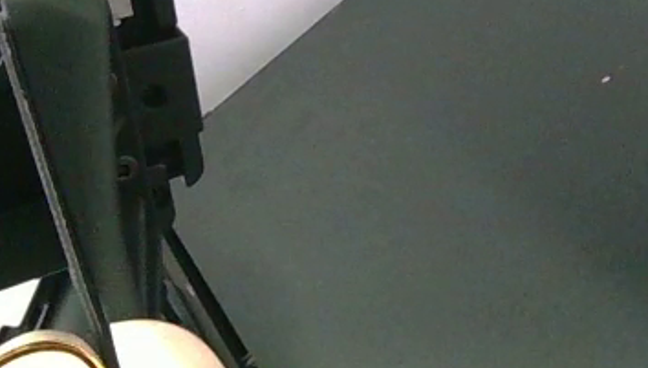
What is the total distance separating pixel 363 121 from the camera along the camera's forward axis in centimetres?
63.7

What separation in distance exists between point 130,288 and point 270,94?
1.913ft

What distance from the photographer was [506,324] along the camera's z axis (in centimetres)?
47.9

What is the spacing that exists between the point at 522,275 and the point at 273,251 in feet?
0.637

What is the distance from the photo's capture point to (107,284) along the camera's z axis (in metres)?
0.140

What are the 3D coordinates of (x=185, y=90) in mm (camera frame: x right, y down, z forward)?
(-34, -24, 199)

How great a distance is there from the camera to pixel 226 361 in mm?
558

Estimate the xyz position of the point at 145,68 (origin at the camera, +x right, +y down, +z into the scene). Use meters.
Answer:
(-0.043, -0.028, 0.192)

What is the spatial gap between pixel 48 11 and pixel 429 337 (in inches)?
15.33

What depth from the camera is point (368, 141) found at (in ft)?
2.037

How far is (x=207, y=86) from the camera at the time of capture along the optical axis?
779 mm

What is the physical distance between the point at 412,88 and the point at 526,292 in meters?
0.211

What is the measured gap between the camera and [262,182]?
653 mm

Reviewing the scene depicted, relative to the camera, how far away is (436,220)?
546 millimetres

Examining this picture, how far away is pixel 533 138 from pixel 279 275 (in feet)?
0.677

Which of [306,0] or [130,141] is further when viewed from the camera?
[306,0]

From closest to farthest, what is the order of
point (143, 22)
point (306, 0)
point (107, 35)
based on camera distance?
point (107, 35), point (143, 22), point (306, 0)

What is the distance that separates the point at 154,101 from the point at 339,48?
0.521 m

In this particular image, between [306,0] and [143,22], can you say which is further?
[306,0]

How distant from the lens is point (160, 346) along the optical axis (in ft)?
0.426

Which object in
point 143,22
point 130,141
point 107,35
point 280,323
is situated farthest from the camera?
point 280,323

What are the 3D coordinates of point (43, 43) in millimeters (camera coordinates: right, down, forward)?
(-52, -26, 148)
